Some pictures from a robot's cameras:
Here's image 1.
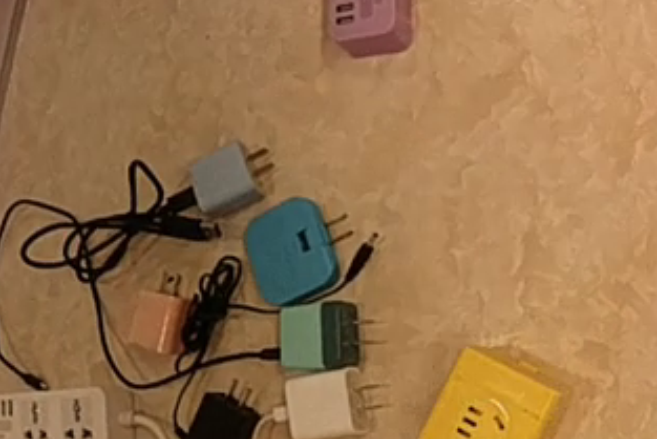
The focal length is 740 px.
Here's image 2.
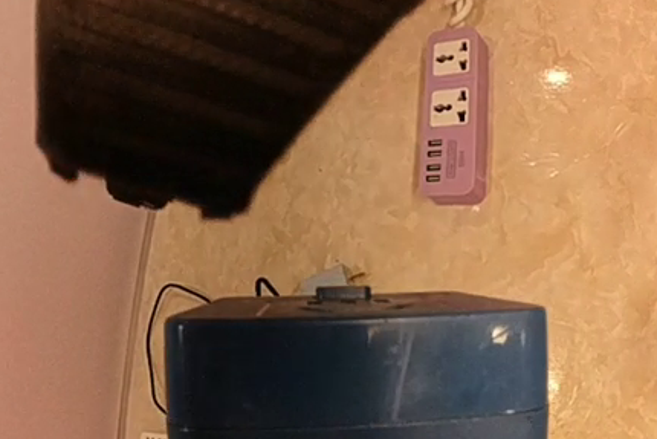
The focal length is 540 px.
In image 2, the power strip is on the right.
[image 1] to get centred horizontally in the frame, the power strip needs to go right.
